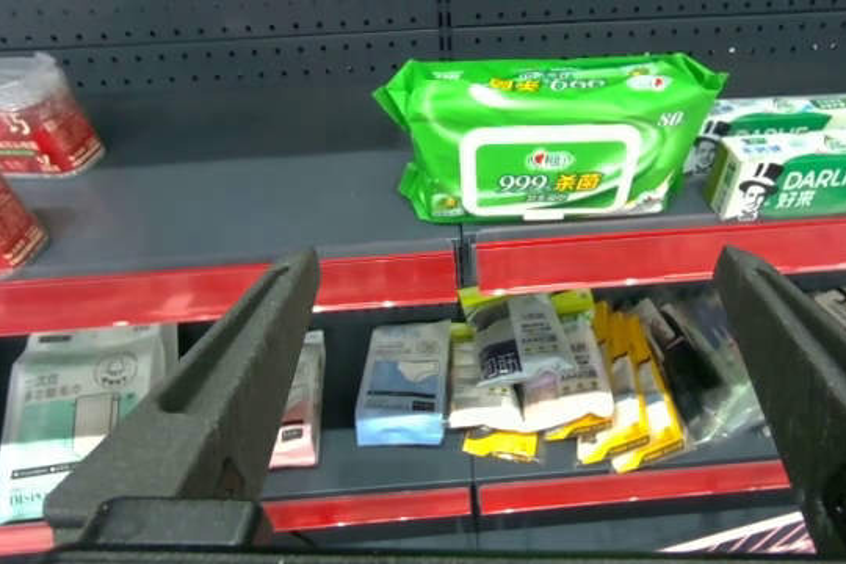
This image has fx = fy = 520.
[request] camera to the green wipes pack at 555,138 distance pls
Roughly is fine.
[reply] 27 centimeters
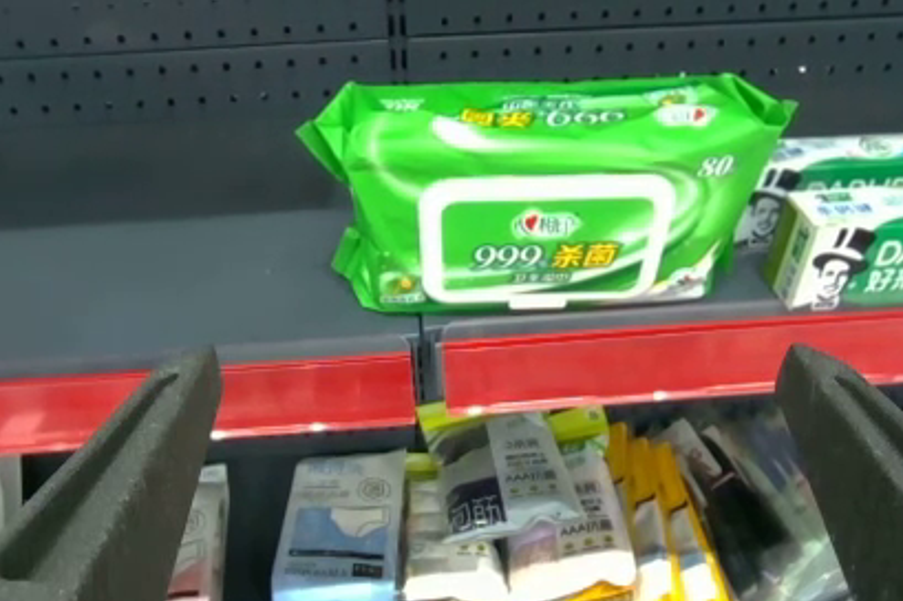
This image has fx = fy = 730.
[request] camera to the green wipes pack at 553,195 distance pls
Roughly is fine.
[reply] 27 centimeters
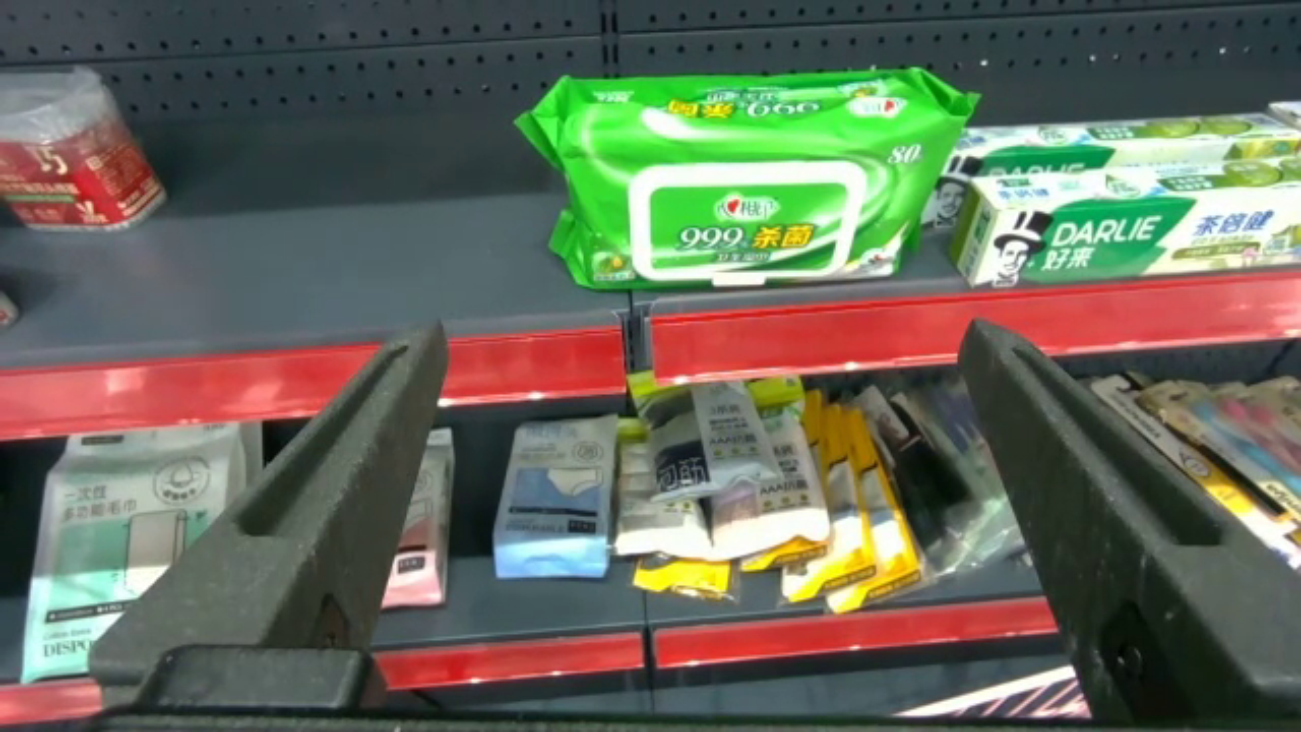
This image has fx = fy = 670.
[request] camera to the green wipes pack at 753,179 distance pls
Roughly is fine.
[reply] 27 centimeters
